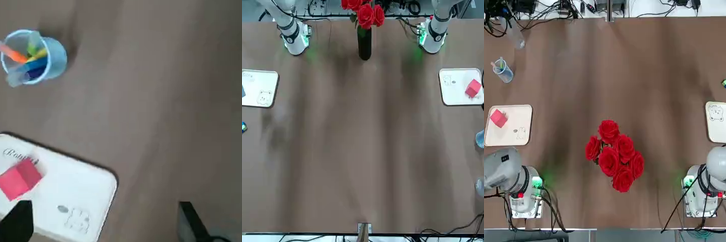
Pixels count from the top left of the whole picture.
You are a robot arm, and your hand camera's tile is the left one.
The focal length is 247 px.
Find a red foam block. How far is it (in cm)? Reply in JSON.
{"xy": [18, 180], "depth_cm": 51.4}
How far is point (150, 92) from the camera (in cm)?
50.3
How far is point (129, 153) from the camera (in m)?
0.539
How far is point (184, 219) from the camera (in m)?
0.121
